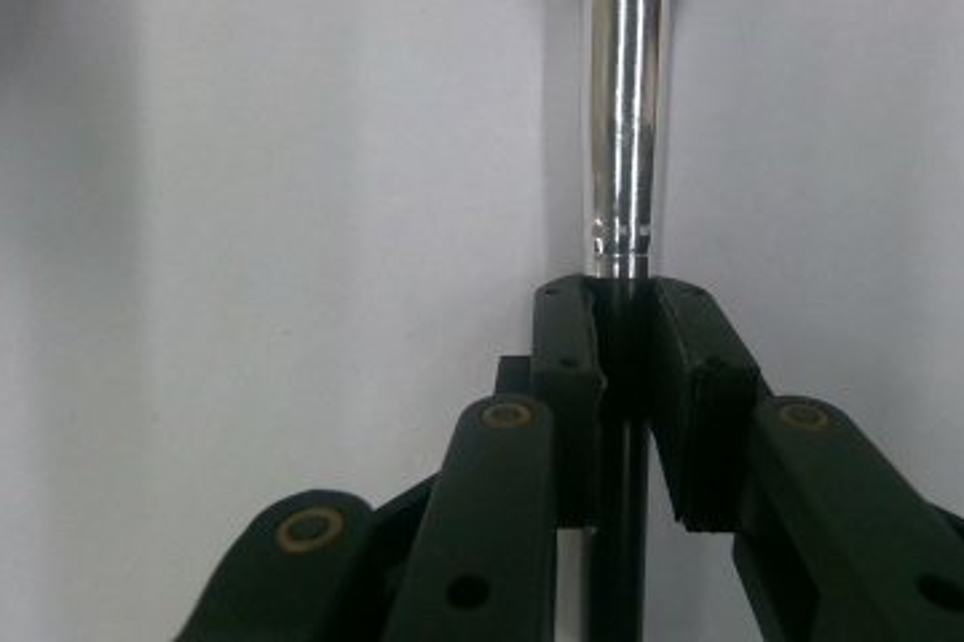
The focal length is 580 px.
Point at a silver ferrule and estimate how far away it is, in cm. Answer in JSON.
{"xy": [627, 116], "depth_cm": 8.4}
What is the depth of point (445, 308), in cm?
11.2
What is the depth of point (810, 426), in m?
0.069
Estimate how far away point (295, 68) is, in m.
0.106
